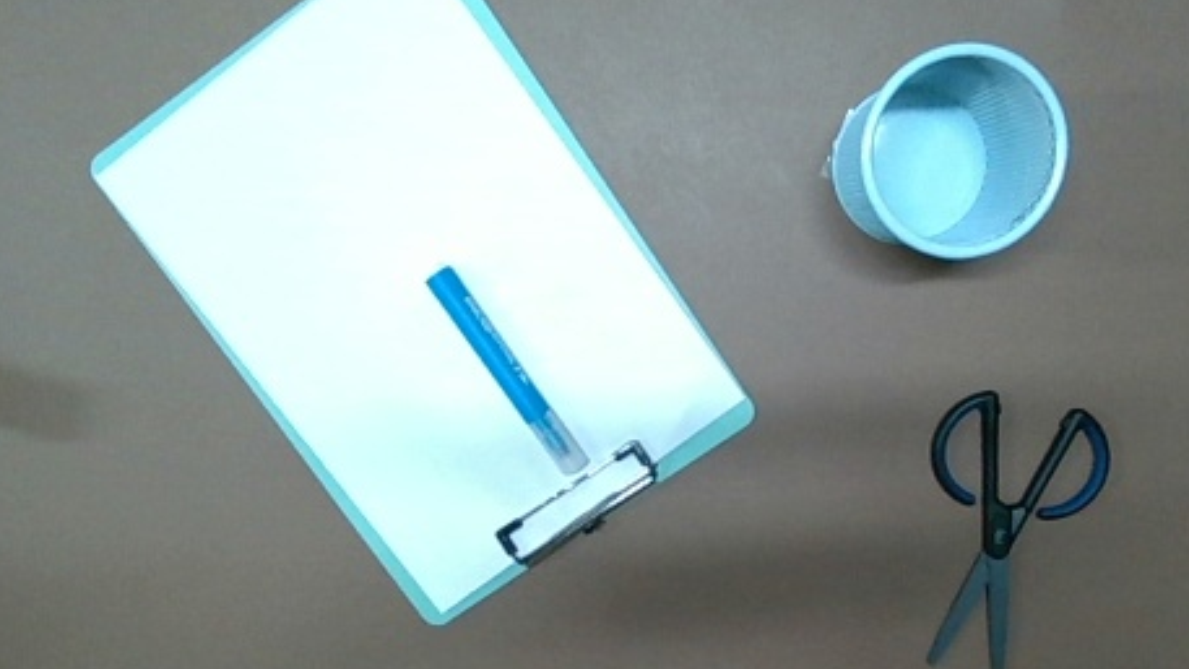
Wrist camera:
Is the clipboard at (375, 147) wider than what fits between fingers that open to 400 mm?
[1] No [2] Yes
1
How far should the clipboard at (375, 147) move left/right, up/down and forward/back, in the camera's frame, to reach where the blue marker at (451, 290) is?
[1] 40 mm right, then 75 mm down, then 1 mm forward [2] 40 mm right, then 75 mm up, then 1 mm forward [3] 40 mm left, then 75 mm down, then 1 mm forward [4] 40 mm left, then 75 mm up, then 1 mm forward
1
